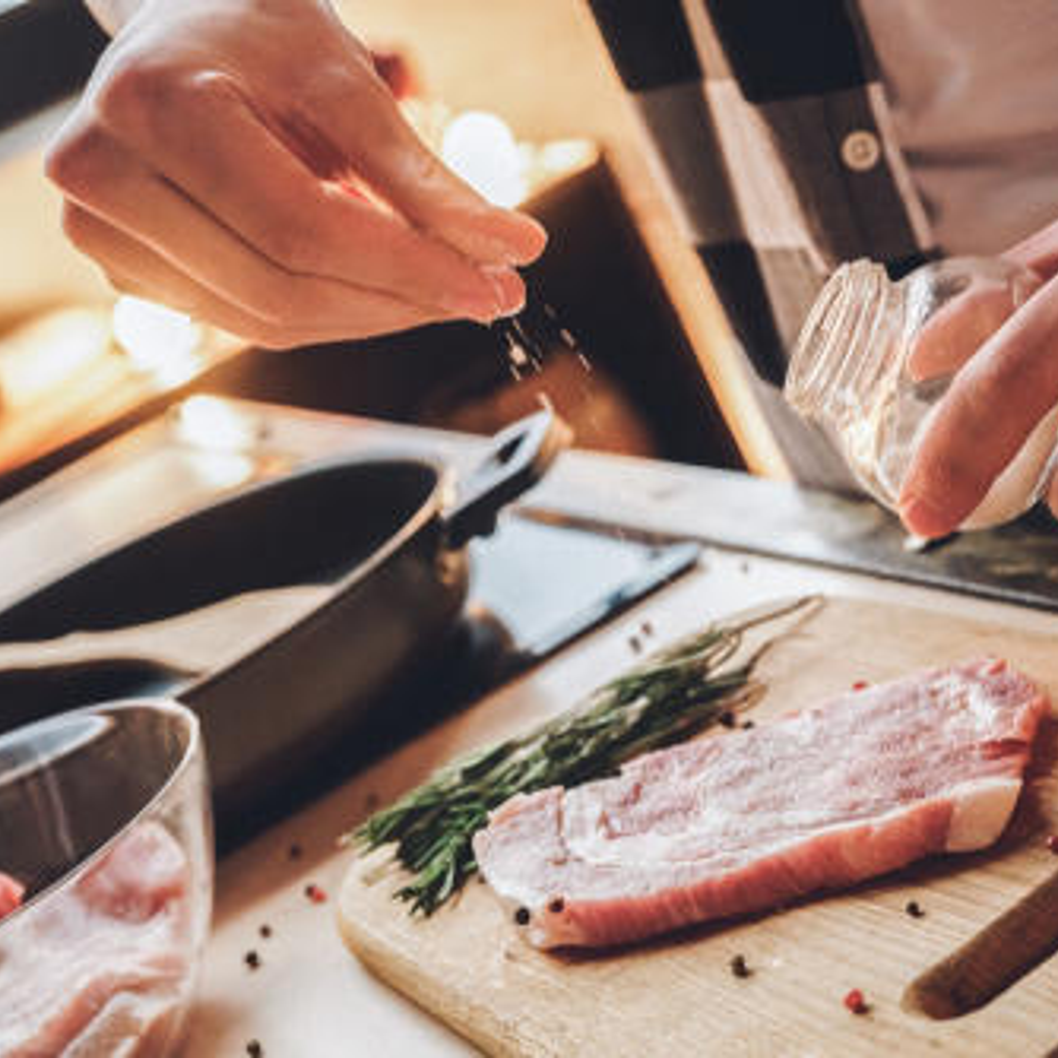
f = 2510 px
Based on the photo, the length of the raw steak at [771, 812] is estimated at 15.2 centimetres.
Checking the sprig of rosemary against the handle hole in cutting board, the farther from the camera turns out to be the sprig of rosemary.
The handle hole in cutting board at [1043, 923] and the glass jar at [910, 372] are 14.2 centimetres apart.
